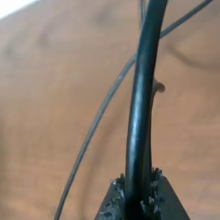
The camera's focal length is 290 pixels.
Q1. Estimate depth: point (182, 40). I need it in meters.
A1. Approximately 0.292 meters

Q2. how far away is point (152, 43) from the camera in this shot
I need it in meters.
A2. Approximately 0.087 meters

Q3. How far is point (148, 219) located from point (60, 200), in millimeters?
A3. Approximately 266 millimeters

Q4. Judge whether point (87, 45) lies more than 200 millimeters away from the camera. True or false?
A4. True

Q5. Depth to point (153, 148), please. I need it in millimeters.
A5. Approximately 273 millimeters

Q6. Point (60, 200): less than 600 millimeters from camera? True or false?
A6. True

